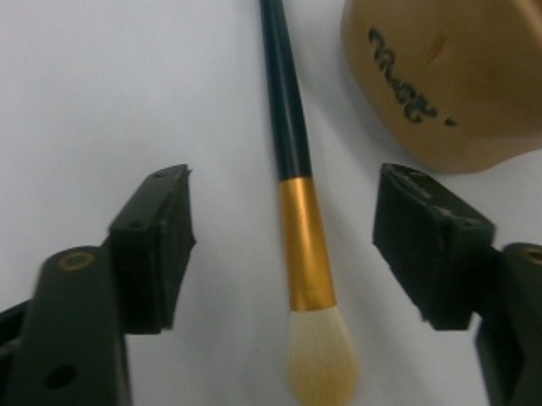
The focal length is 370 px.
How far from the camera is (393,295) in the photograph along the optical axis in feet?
0.452

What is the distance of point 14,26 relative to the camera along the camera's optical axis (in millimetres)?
147

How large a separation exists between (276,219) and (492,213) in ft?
0.267

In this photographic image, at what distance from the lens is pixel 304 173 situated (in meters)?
0.131

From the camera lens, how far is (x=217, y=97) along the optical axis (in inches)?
5.70

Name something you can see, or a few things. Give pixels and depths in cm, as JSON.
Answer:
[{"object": "makeup brush", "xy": [305, 254], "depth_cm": 12.8}, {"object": "tan pot", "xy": [476, 76], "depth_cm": 8.6}]

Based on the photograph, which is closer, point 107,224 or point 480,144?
point 480,144

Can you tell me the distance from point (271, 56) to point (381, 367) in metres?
0.123

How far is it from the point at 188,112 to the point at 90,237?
0.202 feet

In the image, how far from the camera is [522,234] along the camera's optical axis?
141 mm

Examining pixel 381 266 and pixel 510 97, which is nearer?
pixel 510 97

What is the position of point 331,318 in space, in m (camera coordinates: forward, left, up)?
(0.125, -0.020, -0.039)

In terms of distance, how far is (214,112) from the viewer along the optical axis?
14.4 centimetres

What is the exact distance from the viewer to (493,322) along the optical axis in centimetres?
7.0

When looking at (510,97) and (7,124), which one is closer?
(510,97)

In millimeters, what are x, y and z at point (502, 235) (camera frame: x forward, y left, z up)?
(141, -87, -12)

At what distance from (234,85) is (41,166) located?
0.271ft

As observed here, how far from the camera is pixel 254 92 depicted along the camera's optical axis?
145mm
